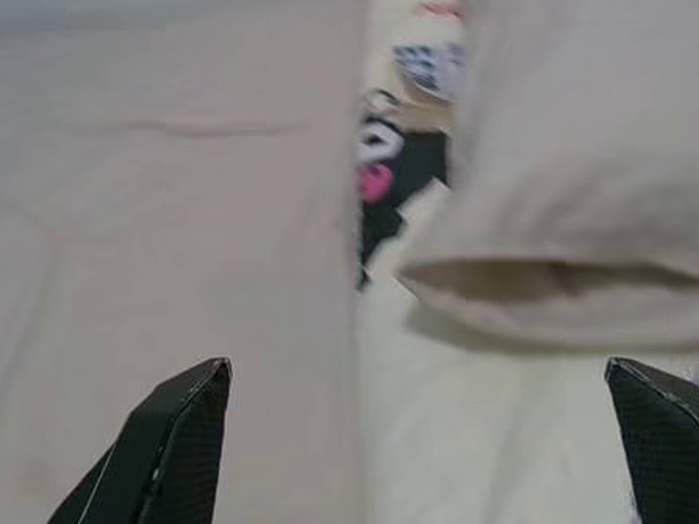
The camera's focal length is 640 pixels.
Q: How far is the pillow seen at (646,150) from where the picture was taken?
1. 38.9 cm 2. 56.1 cm
A: 1. 38.9 cm
Q: The spot at pixel (293,362) and the spot at pixel (319,495): which of them is farther from the lens?
1. the spot at pixel (319,495) 2. the spot at pixel (293,362)
A: 2. the spot at pixel (293,362)
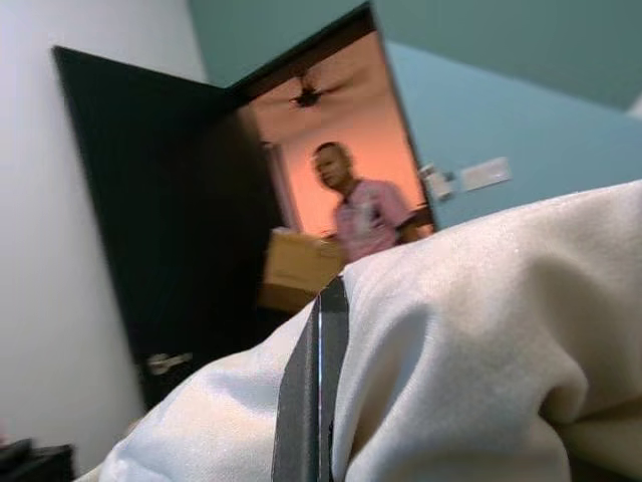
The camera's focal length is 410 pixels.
Q: How far is the spot at pixel (452,286) from where the picture was taken?
1. 2.1 cm 2. 12.1 cm 3. 6.7 cm 4. 3.7 cm
A: 3. 6.7 cm
